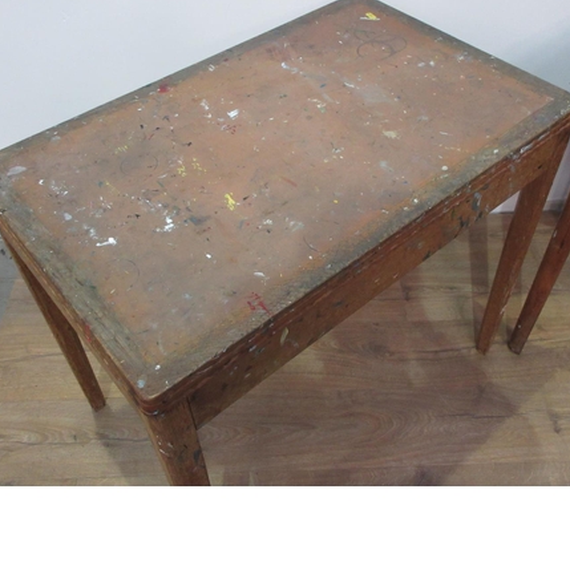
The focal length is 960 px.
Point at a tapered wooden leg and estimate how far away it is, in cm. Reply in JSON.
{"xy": [517, 245], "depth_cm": 205.0}
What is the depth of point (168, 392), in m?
1.41
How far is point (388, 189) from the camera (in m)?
1.64
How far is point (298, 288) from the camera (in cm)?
150.6
